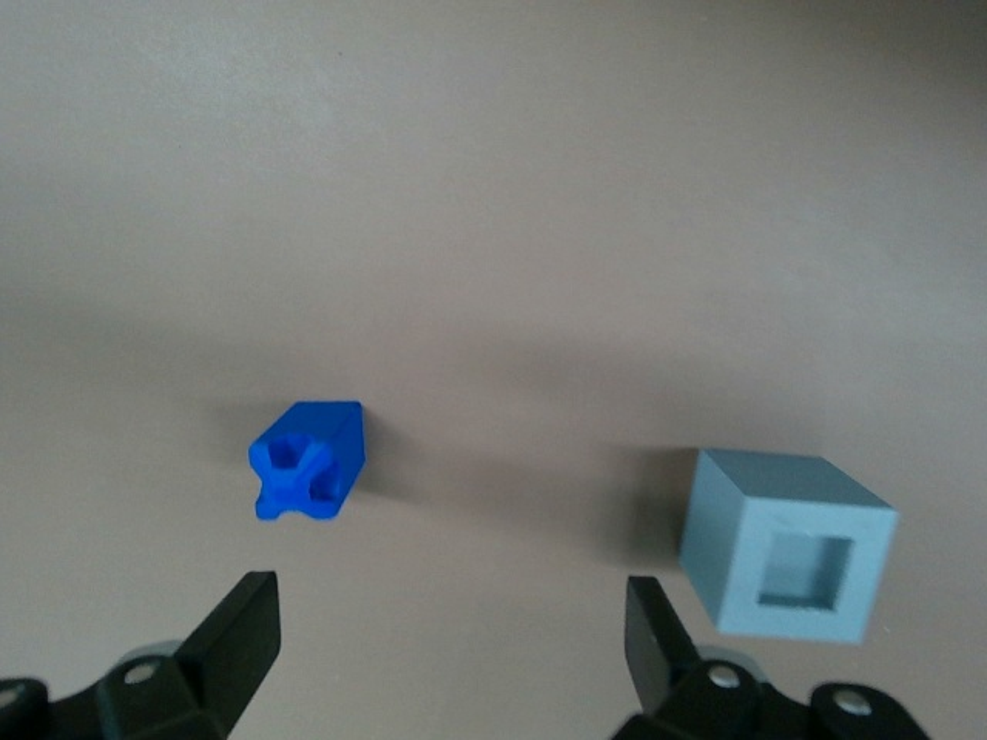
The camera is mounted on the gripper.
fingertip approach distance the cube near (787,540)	19.1 centimetres.
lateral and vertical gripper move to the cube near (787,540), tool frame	18.0 centimetres to the right, 7.3 centimetres down.
